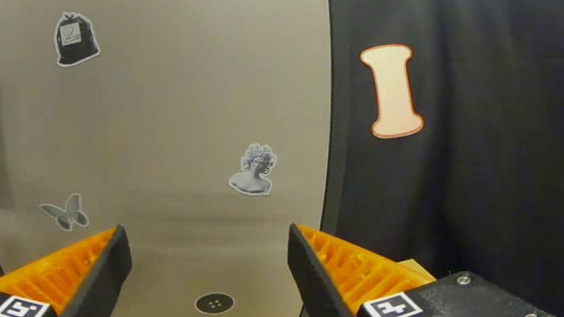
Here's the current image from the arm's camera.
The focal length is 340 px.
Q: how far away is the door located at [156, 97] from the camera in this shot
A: Depth: 26.1 cm.
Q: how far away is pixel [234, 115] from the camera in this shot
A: Depth: 28.0 cm.
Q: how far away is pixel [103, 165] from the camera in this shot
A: Depth: 27.1 cm.
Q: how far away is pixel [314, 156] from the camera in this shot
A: Depth: 30.7 cm.
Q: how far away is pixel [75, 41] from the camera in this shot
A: Depth: 22.9 cm.
